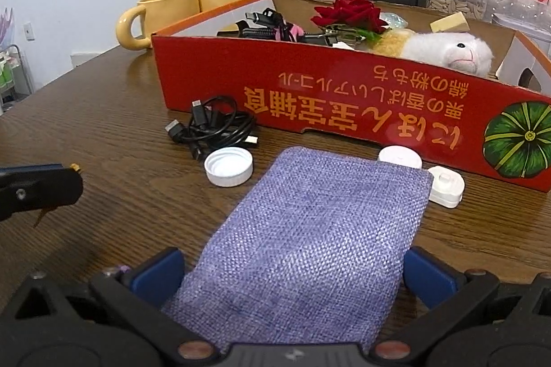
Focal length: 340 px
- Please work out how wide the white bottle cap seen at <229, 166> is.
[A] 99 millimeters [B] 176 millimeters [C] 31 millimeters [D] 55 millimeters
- [C] 31 millimeters
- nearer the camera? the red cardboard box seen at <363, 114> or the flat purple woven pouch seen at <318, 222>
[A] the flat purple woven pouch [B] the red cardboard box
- [A] the flat purple woven pouch
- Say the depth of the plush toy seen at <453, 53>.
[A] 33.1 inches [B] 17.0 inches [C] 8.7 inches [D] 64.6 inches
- [C] 8.7 inches
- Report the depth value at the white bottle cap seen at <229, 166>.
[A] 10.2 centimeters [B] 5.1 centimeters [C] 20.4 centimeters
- [C] 20.4 centimeters
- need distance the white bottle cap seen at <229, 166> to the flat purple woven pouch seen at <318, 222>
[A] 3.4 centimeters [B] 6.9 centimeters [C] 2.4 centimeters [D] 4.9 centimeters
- [B] 6.9 centimeters
